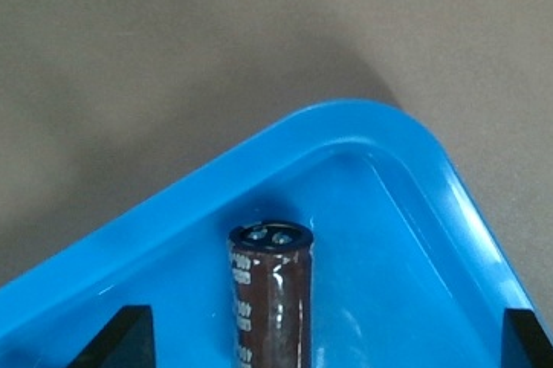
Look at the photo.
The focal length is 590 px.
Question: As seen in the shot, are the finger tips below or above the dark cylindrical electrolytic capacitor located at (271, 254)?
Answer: Below

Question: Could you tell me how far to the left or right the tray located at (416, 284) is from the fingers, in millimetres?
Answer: 30 millimetres right

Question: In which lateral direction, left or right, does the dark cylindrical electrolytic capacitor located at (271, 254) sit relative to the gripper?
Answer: Left

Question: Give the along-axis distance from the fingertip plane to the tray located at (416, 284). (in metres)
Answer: Around 0.062 metres

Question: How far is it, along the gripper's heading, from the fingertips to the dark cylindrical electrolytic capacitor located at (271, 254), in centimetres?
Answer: Around 2.6 centimetres

